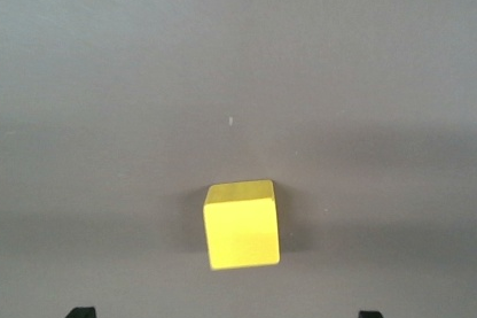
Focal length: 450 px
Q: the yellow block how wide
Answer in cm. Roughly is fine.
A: roughly 5 centimetres
